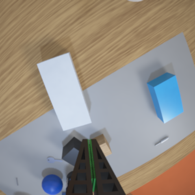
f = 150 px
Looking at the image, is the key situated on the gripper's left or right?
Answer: Left
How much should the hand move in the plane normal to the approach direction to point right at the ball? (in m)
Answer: Left 0.073 m and down 0.234 m
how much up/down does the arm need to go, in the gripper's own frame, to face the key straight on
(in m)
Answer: Down 0.188 m
